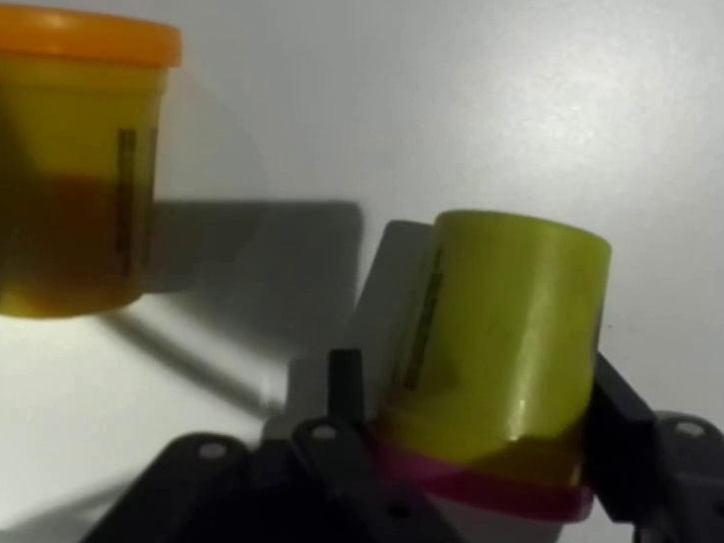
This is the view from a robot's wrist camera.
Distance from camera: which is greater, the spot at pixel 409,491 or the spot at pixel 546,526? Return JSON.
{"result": "spot at pixel 546,526"}
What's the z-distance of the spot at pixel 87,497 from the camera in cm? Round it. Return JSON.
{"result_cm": 18}
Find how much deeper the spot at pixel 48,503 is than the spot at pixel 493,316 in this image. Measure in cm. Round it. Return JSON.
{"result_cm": 3}
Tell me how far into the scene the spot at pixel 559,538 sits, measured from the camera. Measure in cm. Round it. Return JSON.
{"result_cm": 19}
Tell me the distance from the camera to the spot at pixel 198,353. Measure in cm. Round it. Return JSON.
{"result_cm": 18}
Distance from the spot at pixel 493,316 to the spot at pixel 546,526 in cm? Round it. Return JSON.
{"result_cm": 8}
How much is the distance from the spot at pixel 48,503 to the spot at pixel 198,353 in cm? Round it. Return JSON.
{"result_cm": 5}
